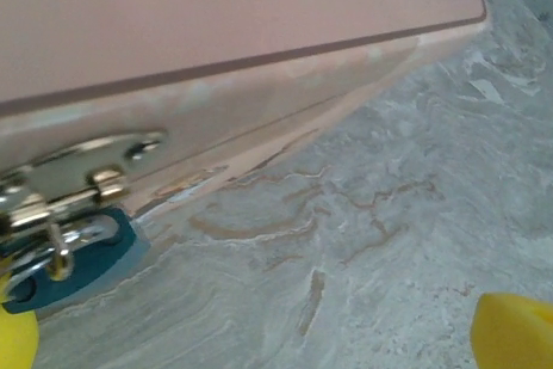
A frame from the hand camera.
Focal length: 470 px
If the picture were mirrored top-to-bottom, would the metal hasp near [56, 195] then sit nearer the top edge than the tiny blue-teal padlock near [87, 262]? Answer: No
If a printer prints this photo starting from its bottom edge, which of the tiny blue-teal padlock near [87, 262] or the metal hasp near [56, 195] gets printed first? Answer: The tiny blue-teal padlock
